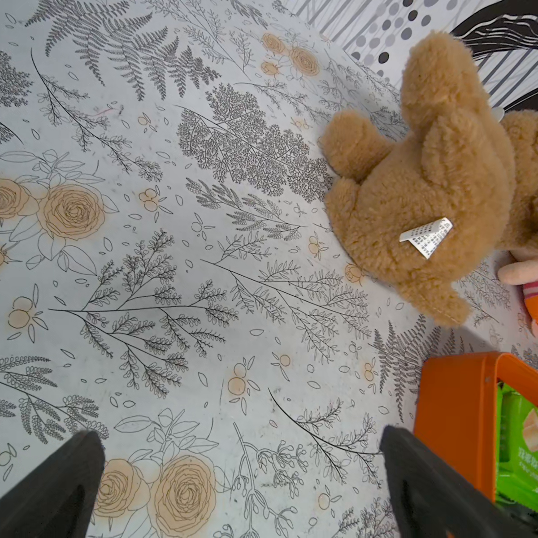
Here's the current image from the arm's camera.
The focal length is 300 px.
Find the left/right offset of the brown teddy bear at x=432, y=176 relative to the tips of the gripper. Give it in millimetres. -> Right 136 millimetres
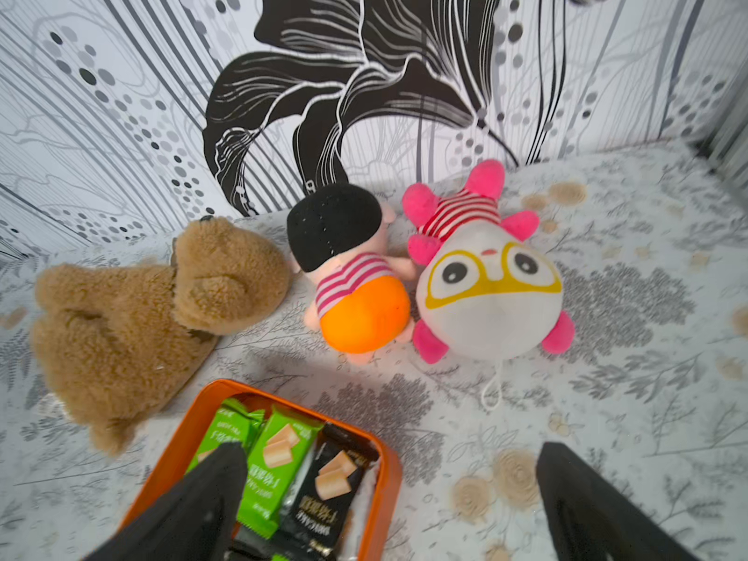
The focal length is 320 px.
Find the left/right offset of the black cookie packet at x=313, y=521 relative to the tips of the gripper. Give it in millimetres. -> Left 60 millimetres
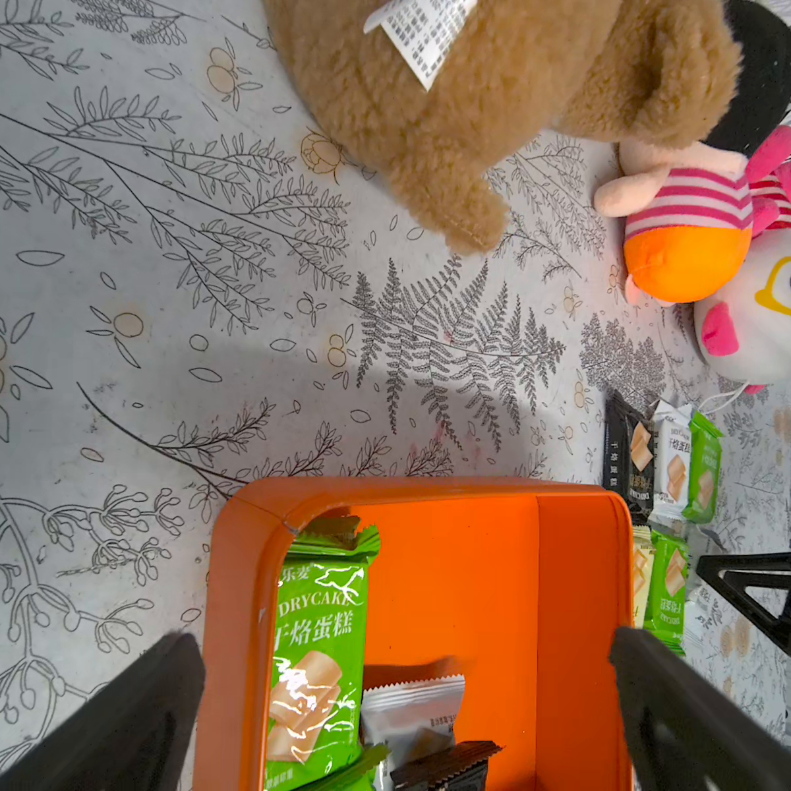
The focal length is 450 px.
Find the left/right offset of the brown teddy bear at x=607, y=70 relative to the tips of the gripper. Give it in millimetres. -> Right 101 millimetres
